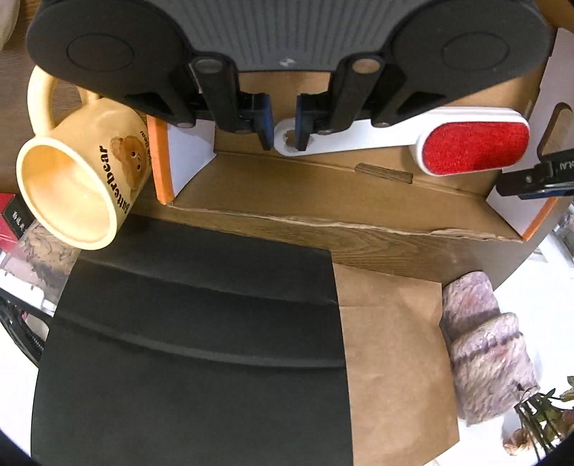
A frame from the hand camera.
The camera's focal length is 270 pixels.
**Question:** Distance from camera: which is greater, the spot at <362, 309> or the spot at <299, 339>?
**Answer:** Probably the spot at <362, 309>.

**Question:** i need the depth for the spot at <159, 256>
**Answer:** About 0.221 m.

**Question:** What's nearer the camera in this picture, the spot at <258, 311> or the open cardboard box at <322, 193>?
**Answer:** The closer one is the open cardboard box at <322, 193>.

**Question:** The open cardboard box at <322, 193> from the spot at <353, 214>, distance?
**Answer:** Just about 0.027 m.

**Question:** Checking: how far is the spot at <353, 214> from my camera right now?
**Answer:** Roughly 0.178 m.

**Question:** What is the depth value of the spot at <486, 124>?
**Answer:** Close to 0.160 m.

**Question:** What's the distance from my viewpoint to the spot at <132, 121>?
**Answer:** Its depth is about 0.164 m.

